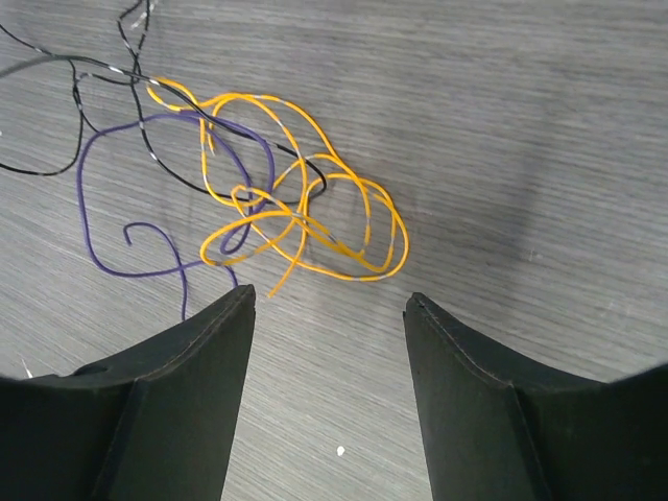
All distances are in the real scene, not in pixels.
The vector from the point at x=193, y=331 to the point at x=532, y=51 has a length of 13.7 cm.
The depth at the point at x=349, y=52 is 16.2 cm.
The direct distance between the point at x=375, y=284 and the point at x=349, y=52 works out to 9.5 cm.
